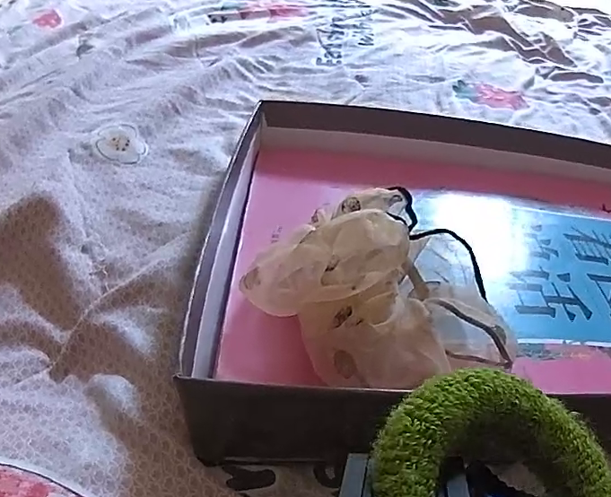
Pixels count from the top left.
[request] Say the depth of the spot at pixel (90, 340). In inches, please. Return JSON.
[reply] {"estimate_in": 8.2}
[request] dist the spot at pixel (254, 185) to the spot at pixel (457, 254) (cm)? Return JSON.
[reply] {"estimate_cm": 13.3}
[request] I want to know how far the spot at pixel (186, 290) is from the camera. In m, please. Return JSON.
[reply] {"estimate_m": 0.230}
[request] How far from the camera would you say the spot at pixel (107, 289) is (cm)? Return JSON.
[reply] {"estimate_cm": 23.2}
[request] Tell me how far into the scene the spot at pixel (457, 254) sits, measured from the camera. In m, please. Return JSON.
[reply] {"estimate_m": 0.209}
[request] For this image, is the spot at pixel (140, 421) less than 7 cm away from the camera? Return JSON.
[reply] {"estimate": false}
